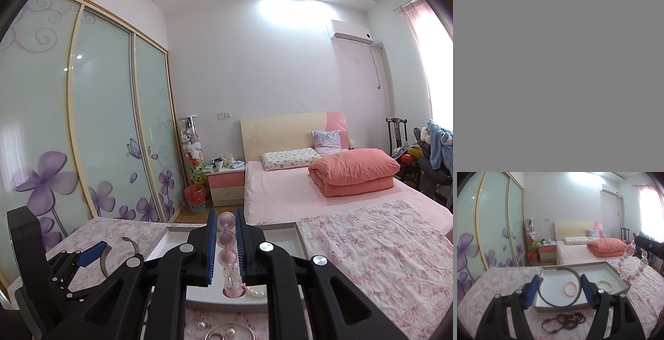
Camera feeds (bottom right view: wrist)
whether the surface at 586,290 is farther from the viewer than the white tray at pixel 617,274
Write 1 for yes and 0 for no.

0

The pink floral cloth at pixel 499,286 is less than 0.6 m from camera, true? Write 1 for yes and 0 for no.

1

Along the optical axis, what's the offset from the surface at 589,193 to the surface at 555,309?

Looks like -1.574 m.

